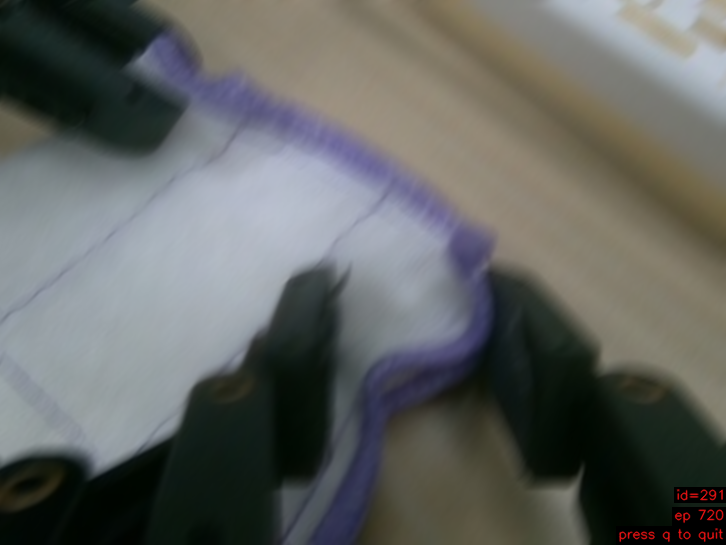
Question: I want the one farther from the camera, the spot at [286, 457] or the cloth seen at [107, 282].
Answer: the cloth seen at [107, 282]

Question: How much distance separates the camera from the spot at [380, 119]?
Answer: 0.139 m

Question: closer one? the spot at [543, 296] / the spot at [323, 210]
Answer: the spot at [543, 296]

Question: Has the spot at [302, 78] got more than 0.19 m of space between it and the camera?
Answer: no

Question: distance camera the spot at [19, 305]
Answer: 0.098 m

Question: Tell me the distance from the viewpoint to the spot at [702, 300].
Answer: 0.114 m

